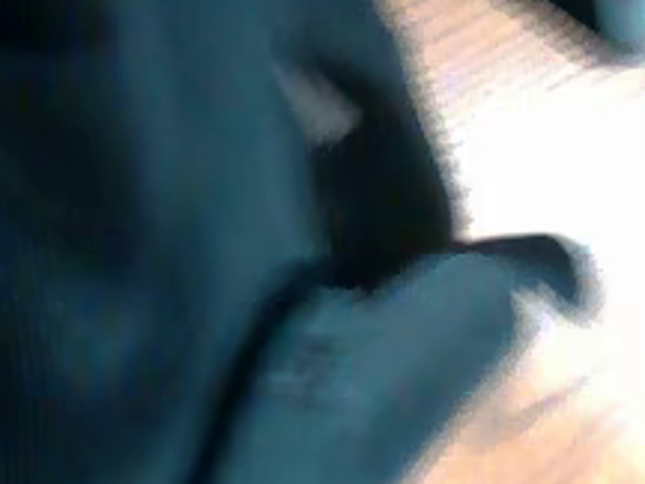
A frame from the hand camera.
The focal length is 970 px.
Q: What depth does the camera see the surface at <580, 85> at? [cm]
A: approx. 31.2 cm
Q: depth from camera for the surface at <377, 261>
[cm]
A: approx. 23.9 cm
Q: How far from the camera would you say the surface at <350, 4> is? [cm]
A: approx. 23.0 cm
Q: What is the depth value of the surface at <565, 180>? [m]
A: approx. 0.315 m
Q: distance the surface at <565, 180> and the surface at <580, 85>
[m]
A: approx. 0.029 m
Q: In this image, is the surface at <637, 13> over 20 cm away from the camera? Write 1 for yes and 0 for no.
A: 0
